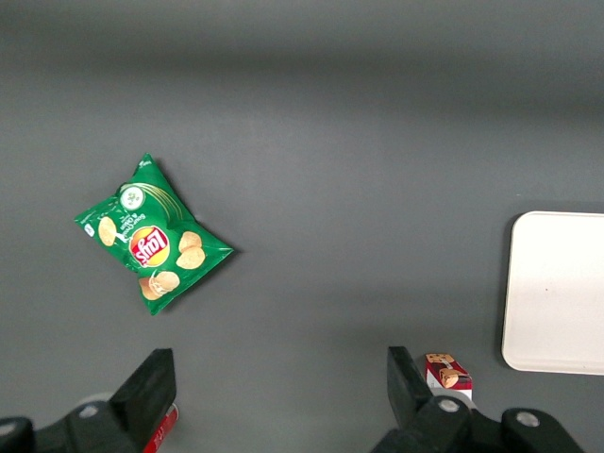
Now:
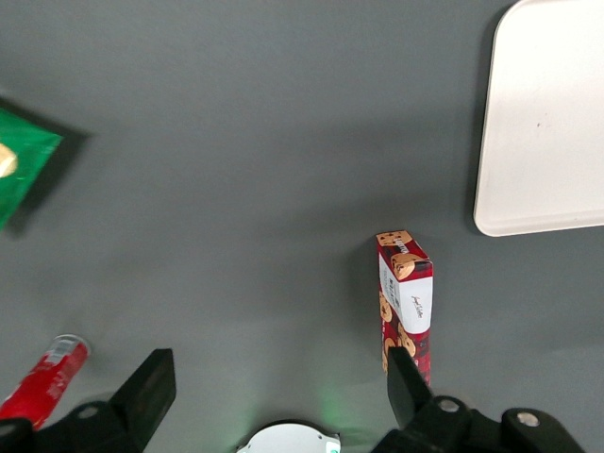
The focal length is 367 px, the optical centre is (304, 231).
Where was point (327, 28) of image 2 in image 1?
[407, 211]
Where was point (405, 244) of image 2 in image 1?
[449, 363]
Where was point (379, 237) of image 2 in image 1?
[428, 356]
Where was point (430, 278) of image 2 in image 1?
[470, 391]
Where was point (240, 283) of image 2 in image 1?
[314, 378]
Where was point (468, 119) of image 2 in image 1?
[496, 278]
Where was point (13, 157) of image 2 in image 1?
[204, 257]
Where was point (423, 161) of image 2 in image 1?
[463, 303]
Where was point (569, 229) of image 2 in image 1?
[581, 376]
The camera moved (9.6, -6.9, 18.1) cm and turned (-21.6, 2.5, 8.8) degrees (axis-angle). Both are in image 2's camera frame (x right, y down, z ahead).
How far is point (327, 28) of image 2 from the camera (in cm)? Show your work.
Same point in image 1: (407, 211)
Lens distortion: small
Without the rotation = (407, 211) rotated by (21.6, -2.5, -8.8) degrees = (384, 47)
Disparity in x = 384 - 327 = 57 px
Pixels from centre = 384 - 304 = 80 px
Depth = (focal length · move right - pixels from centre · move ahead) / disparity = (367 · 9.6 - 80 · 18.1) / 57 = (3523.2 - 1448) / 57 = 2075.2 / 57 = 36.4 cm
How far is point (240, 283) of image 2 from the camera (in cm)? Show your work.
Same point in image 1: (314, 378)
Lens distortion: small
Without the rotation = (314, 378) rotated by (21.6, -2.5, -8.8) degrees = (308, 231)
Disparity in x = 308 - 240 = 68 px
Pixels from centre = 308 - 304 = 4 px
Depth = (focal length · move right - pixels from centre · move ahead) / disparity = (367 · 9.6 - 4 · 18.1) / 68 = (3523.2 - 72.4) / 68 = 3450.8 / 68 = 50.7 cm
